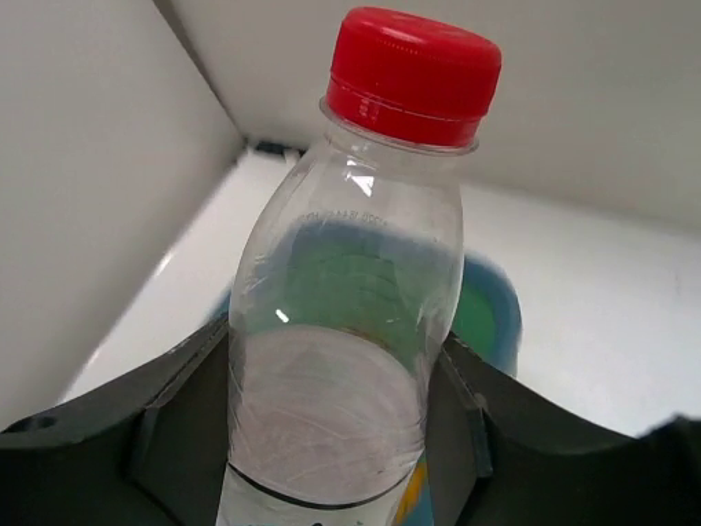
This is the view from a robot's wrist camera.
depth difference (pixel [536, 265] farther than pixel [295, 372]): 51.4 cm
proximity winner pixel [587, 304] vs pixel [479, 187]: pixel [587, 304]
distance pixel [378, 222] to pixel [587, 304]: 54.1 cm
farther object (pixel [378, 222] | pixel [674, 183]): pixel [674, 183]
